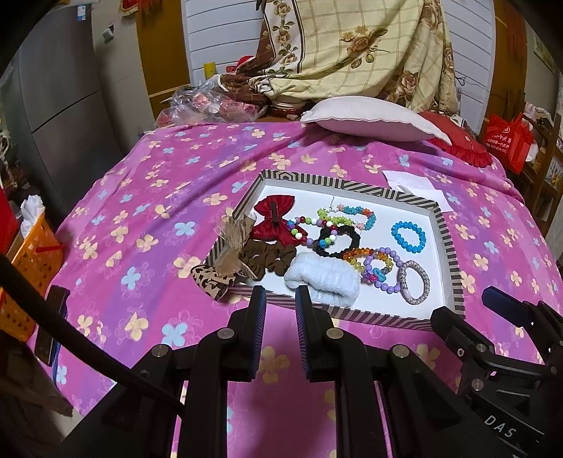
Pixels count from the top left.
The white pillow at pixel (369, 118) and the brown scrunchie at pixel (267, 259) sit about 0.42 m from each other.
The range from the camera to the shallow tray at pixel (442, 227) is 0.28 m.
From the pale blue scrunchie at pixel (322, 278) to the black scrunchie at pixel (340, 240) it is 0.10 m.
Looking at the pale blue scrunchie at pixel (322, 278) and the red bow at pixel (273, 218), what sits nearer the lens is the pale blue scrunchie.
